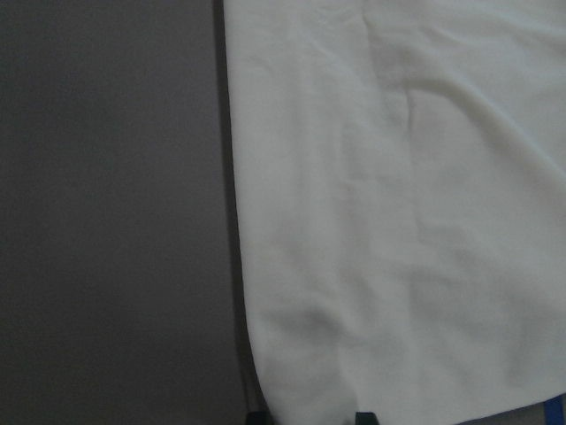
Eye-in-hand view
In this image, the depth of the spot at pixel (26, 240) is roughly 6.2 in.
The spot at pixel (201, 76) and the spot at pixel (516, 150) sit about 5.9 in from each other.
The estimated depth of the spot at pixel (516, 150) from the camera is 7.7 in.
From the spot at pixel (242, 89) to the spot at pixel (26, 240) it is 4.2 in.
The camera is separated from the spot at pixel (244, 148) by 6.9 in.
